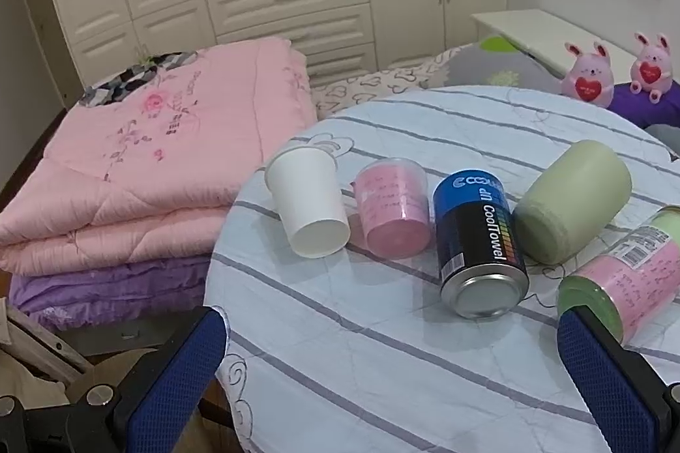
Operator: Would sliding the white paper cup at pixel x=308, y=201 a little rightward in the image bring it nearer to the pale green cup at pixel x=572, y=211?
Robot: yes
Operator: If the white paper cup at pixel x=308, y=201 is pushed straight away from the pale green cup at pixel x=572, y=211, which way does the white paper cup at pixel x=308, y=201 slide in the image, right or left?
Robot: left
